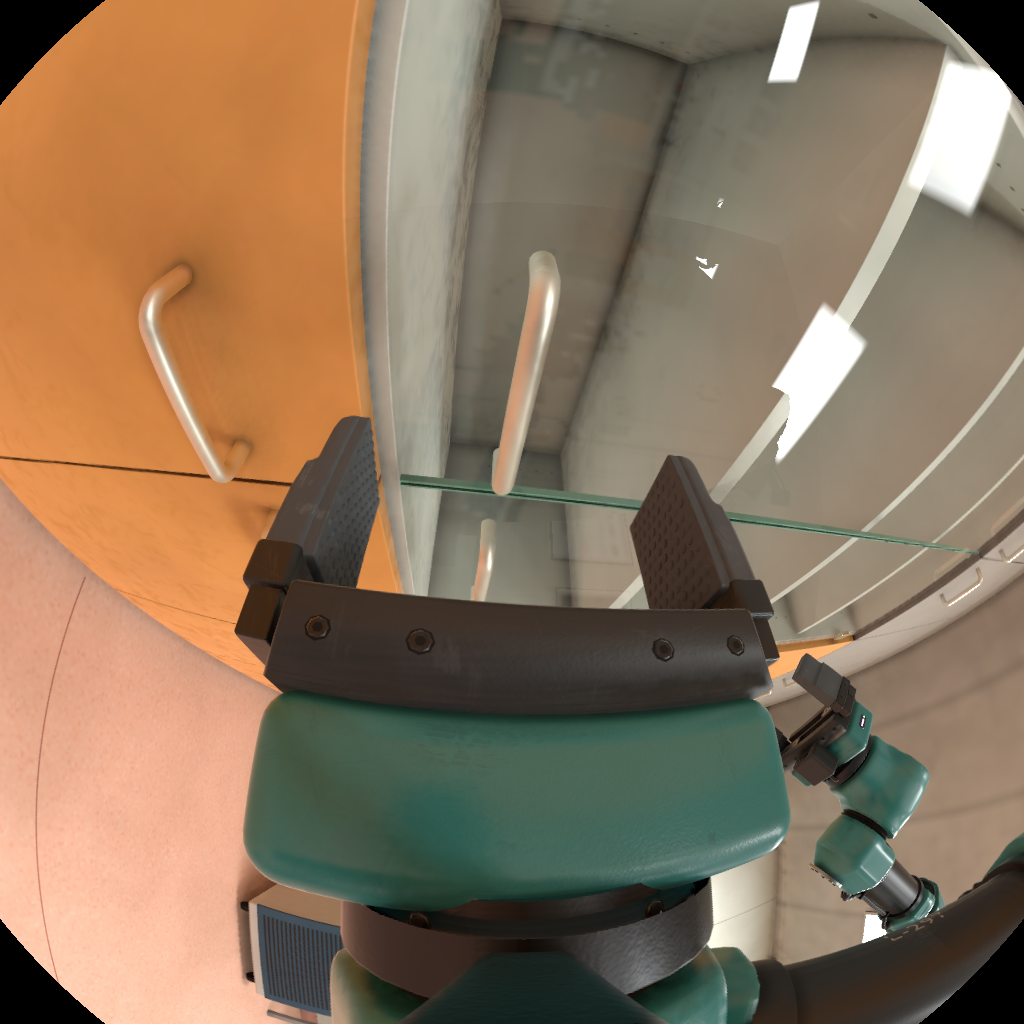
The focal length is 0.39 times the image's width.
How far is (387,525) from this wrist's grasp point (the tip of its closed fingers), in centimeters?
19.0

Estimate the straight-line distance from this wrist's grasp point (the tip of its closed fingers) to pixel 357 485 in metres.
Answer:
0.052

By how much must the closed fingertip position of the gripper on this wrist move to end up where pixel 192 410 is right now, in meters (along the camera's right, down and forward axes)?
(-0.155, -0.037, 0.010)

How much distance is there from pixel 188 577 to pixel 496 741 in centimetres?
53.5

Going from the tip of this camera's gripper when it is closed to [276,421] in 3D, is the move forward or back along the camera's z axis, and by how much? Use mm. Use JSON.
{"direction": "forward", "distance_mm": 59}

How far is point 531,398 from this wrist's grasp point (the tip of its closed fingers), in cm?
4.1

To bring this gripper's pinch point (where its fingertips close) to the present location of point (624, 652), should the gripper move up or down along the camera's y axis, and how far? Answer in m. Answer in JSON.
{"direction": "down", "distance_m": 0.036}

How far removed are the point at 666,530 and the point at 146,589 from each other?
754 mm

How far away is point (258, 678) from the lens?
105.4 centimetres

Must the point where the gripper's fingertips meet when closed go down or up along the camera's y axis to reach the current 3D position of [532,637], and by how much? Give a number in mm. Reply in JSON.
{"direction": "down", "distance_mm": 33}

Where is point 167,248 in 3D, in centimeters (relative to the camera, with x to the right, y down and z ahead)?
(-15.3, -11.7, 9.8)

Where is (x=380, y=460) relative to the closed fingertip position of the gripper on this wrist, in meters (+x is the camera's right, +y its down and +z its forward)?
(-0.088, -0.022, 0.116)

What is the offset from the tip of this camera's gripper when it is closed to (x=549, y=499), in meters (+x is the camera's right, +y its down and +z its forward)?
(0.024, 0.003, 0.134)

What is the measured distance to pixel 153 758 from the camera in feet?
1.931

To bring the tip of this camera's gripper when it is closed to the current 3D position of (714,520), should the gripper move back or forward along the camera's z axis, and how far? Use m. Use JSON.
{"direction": "back", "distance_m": 0.029}

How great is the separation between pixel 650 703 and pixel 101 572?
2.778ft

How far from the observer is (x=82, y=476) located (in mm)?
219

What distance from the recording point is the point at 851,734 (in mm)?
224

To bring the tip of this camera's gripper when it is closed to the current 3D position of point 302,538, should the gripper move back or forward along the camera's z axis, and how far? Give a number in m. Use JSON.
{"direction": "back", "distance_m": 0.054}

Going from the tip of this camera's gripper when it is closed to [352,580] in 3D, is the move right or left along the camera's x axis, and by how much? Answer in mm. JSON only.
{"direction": "left", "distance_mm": 49}
